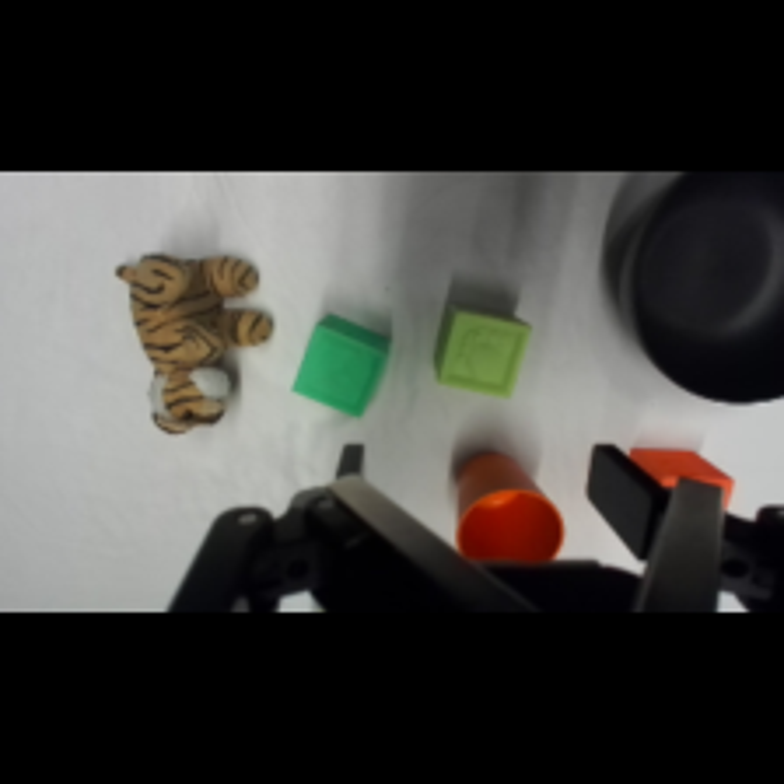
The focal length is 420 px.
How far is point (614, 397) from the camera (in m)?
0.357
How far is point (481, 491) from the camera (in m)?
0.308
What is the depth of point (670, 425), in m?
0.363
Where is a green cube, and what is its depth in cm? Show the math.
Location: (341, 365)
Opposite edges: (305, 350), (380, 380)
Apparent size = √((380 − 305)² + (380 − 350)²) = 81 px
Physical size ≈ 5.7 cm
Distance = focal length × physical size ÷ apparent size = 420 × 5.7 ÷ 81 = 29.6 cm
